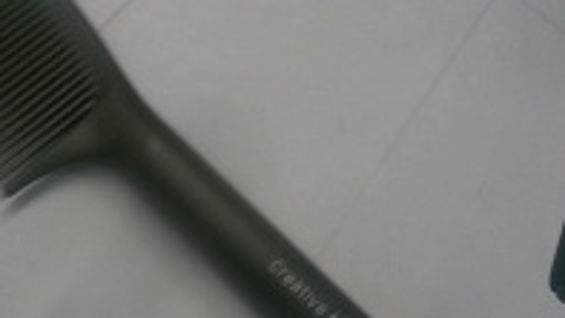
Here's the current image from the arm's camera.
**Question:** Next: the surface at (400, 53) or the surface at (73, 4), which is closer to the camera? Answer in a sentence.
**Answer:** In this photo, of the surface at (400, 53) and the surface at (73, 4), the one closer to the camera is the surface at (73, 4).

**Question:** Checking: how far is the surface at (4, 273) from the surface at (81, 70)? Answer in mm. Answer in a sentence.
**Answer:** A string stretched from the surface at (4, 273) to the surface at (81, 70) would measure 58 millimeters.

**Question:** Which is more close to camera, the surface at (81, 70) or the surface at (523, 193)? Answer in a sentence.
**Answer:** Of the surface at (81, 70) and the surface at (523, 193), the camera is closer to the surface at (81, 70).

**Question:** Compute the norm of the vector from the surface at (345, 287) to the surface at (523, 193). Answer in mm. Answer in a sentence.
**Answer:** Measured point to point, the surface at (345, 287) and the surface at (523, 193) are 73 millimeters apart.

**Question:** The surface at (483, 296) and the surface at (73, 4): distance? Answer in mm. Reply in plain English.
**Answer:** Straight-line distance, the surface at (483, 296) to the surface at (73, 4): 147 millimeters.

